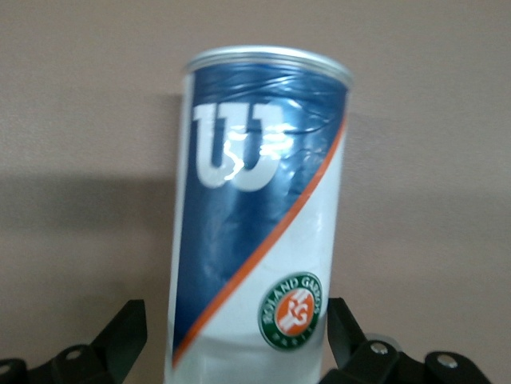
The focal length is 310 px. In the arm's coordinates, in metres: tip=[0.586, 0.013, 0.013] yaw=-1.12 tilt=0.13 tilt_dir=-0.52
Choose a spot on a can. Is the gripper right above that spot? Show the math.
Can: at (261, 144)
Going straight down, the gripper lands at: (236, 305)
Error right in the picture ≈ 0.006 m
Error up in the picture ≈ 0.079 m
Picture right, in the arm's axes = (cos(yaw), sin(yaw)) = (cos(-1.12), sin(-1.12)) = (0.436, -0.900)
Picture up, in the arm's axes = (-sin(yaw), cos(yaw)) = (0.900, 0.436)
Move = error right × picture right + error up × picture up = 0.006 × (0.436, -0.900) + 0.079 × (0.900, 0.436) = (0.074, 0.029) m
Goal = tip + move = (0.586, 0.013) + (0.074, 0.029) = (0.660, 0.042) m
Distance to move = √(0.074² + 0.029²) = 0.079 m
Lined up (within 0.02 m)? 0.079 ≥ 0.02, so no
